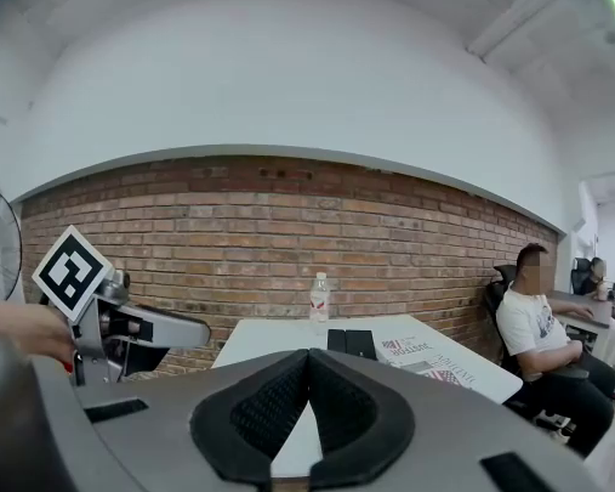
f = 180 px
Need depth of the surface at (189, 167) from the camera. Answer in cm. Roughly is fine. 72 centimeters
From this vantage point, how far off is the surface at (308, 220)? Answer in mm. 779 millimeters
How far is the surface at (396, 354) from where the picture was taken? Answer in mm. 432 millimeters
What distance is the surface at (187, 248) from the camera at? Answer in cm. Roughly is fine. 72 centimeters
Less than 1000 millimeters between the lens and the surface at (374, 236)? Yes
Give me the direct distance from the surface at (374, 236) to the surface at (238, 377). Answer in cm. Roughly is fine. 83 centimeters
